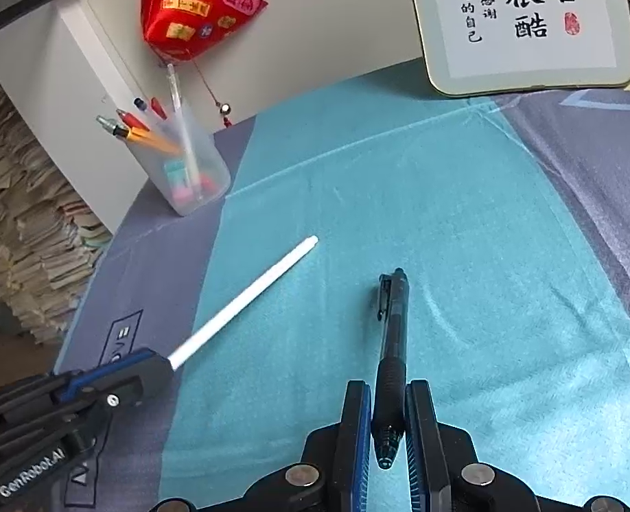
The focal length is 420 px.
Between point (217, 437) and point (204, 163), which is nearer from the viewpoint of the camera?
point (217, 437)

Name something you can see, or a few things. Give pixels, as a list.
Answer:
- black pen [393, 337]

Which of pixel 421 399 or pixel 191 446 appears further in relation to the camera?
pixel 191 446

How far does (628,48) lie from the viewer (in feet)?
0.81

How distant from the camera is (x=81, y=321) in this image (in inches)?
14.40

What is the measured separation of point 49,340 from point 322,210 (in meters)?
1.68

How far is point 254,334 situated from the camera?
9.84 inches

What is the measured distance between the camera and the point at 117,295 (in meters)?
0.36

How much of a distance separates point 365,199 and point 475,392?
0.551ft

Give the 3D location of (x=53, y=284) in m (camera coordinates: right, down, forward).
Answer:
(-0.886, 0.078, 1.226)

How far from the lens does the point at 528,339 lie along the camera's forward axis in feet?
0.56

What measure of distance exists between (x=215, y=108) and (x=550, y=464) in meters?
0.77

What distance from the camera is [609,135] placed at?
234 mm

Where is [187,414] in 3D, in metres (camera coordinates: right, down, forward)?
(-0.078, 0.091, 0.229)

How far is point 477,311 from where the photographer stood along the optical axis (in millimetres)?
193

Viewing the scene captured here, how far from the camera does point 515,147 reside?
267 millimetres

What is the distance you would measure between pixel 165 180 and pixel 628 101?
1.344 feet

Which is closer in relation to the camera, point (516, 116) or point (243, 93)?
point (516, 116)
